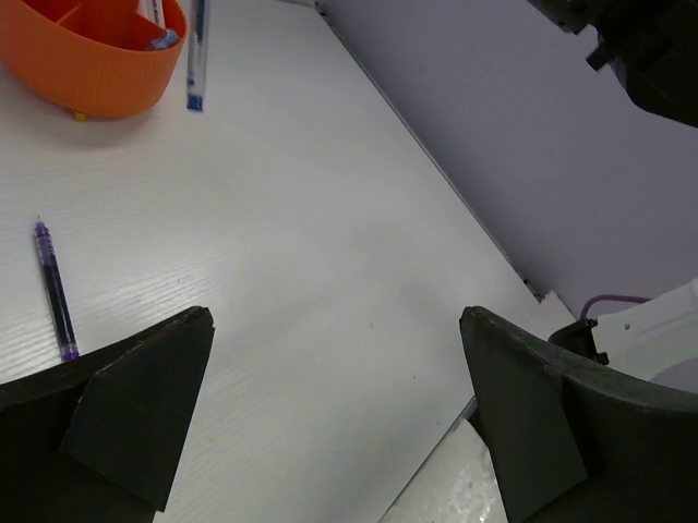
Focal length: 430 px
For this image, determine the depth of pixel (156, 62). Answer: About 0.374m
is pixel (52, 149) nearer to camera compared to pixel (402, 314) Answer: Yep
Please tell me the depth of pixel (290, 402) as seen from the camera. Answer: About 0.374m
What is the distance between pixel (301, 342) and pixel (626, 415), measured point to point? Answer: About 0.366m
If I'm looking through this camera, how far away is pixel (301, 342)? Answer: About 0.413m
